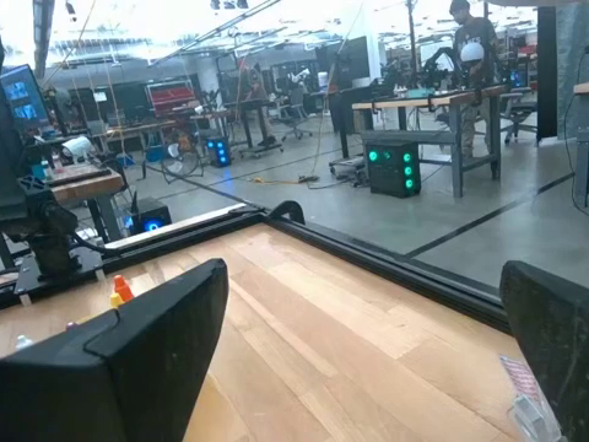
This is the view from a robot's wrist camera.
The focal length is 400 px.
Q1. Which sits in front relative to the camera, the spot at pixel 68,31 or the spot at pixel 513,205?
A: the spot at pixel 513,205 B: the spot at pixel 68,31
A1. A

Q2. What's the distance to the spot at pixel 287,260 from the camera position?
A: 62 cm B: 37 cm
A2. A

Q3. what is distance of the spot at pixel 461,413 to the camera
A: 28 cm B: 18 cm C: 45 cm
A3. A

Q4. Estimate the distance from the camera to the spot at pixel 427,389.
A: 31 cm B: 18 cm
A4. A

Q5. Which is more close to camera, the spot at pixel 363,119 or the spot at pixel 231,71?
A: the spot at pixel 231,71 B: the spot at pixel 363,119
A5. B

